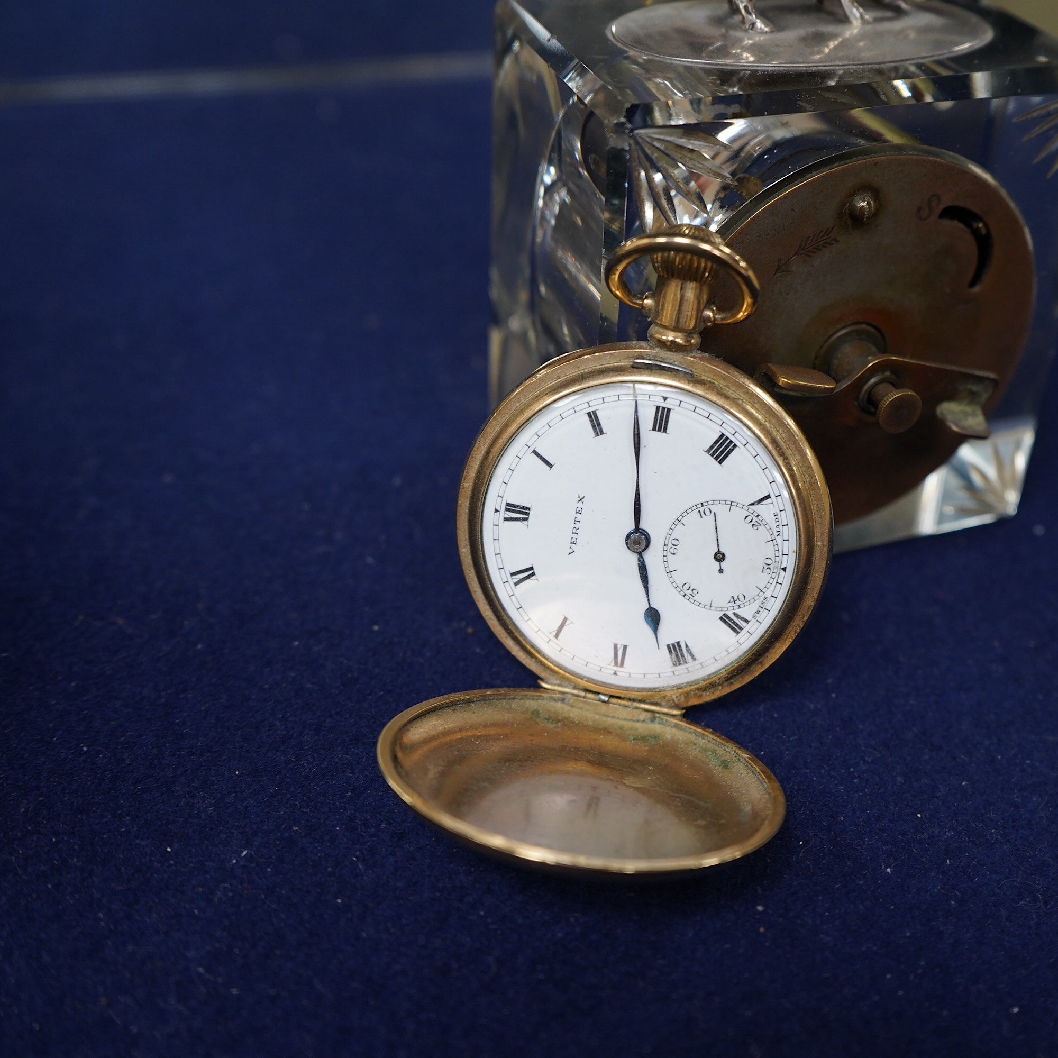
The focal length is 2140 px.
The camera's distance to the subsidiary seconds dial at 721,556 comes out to 29 cm.
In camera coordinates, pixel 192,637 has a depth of 31 cm.
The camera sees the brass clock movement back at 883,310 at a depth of 31 cm.
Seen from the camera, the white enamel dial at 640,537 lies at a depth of 29 cm.
